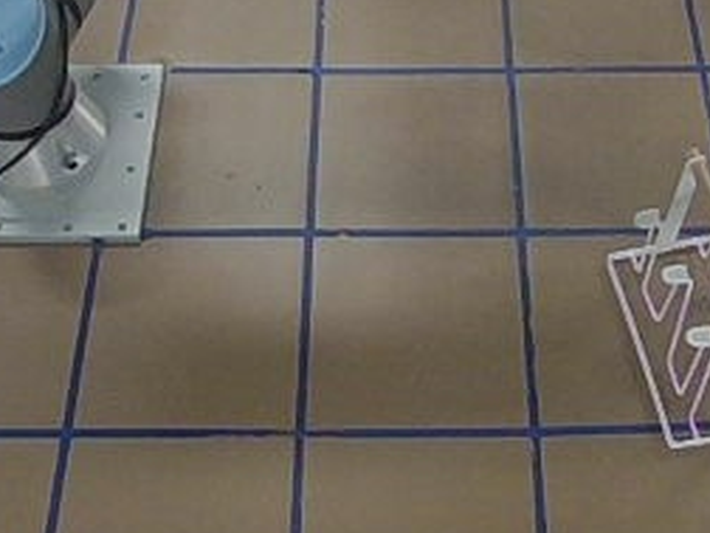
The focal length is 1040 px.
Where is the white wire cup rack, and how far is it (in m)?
(702, 345), 0.947 m
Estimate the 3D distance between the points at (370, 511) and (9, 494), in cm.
35.9
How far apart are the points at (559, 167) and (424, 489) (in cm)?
42.2
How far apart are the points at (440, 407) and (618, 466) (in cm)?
18.9
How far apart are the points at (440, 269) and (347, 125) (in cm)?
22.9
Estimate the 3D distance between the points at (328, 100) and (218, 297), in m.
0.29
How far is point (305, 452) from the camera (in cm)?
105.3
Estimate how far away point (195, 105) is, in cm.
127.3
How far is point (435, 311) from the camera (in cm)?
113.1
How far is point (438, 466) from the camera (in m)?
1.05
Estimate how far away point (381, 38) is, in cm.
132.6
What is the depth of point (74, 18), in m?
1.10
